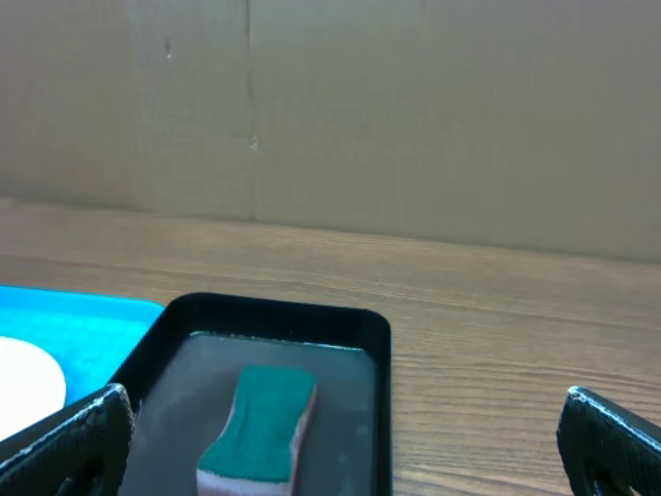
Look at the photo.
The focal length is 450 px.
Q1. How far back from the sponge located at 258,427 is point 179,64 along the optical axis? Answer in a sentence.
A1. The offset in depth of point 179,64 relative to the sponge located at 258,427 is 27.4 cm.

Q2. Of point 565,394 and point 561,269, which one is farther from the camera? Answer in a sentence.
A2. Between point 561,269 and point 565,394, the greater distance from the camera belongs to point 561,269.

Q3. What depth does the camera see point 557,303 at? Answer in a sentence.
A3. Point 557,303 has a depth from the camera of 48.5 cm.

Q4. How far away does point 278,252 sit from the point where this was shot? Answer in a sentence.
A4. The depth of point 278,252 is 56.1 cm.

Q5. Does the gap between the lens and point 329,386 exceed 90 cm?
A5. No

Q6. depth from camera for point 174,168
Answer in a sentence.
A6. By my estimate, point 174,168 is 62.0 cm from the camera.

